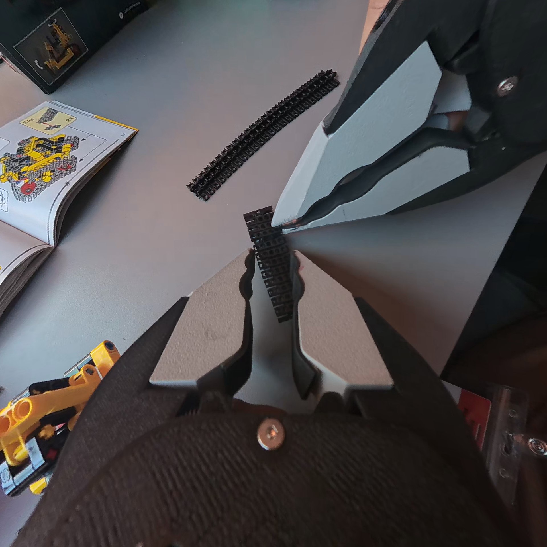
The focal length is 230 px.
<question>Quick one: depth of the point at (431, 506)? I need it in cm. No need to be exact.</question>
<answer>4 cm</answer>
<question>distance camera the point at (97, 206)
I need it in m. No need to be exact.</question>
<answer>0.18 m</answer>
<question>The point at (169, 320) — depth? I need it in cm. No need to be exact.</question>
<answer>8 cm</answer>
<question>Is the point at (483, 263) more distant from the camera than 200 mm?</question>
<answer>no</answer>
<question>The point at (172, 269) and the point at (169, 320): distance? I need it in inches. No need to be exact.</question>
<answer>4 in</answer>
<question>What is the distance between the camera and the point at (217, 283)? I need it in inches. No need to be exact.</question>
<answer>4 in</answer>
